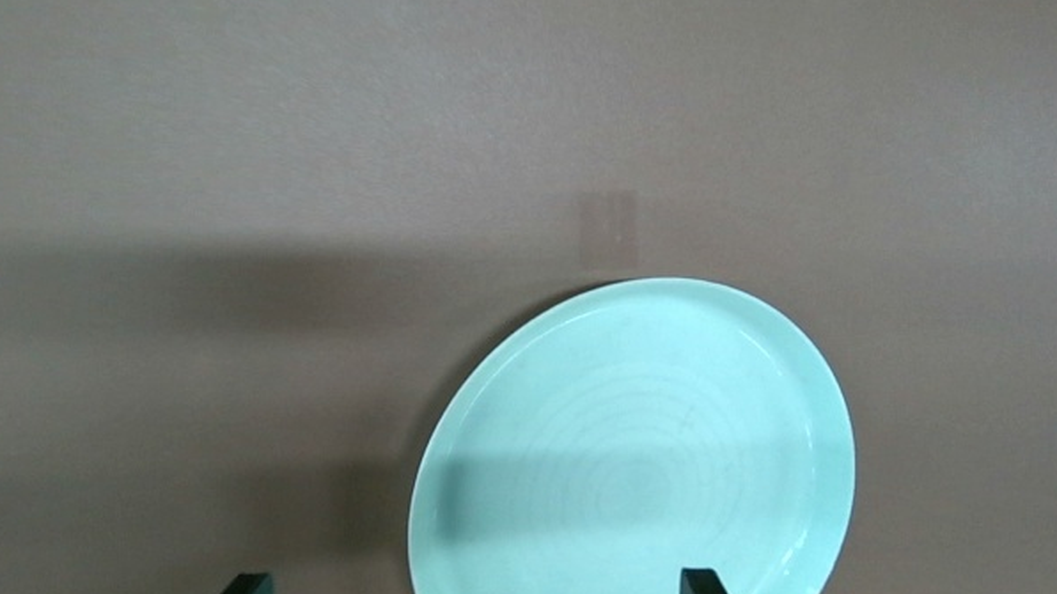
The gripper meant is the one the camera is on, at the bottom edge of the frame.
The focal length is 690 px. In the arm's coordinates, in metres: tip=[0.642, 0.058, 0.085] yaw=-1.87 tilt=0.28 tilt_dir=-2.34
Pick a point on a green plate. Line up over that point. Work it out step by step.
Green plate: pixel (634, 495)
Spot straight below the gripper: (431, 454)
Gap right in the image: about 0.082 m
Gap up in the image: about -0.031 m
Image right, in the arm's axes = (cos(yaw), sin(yaw)) = (cos(-1.87), sin(-1.87)) = (-0.295, -0.956)
Image up, in the arm's axes = (-sin(yaw), cos(yaw)) = (0.956, -0.295)
Move = gap right * image right + gap up * image up = 0.082 * (-0.295, -0.956) + (-0.031) * (0.956, -0.295) = (-0.054, -0.069) m
Goal = tip + move = (0.642, 0.058) + (-0.054, -0.069) = (0.588, -0.011) m
Distance to move = sqrt((-0.054)^2 + (-0.069)^2) = 0.088 m
Lined up to begin with (within 0.02 m)? 0.088 >= 0.02, so no
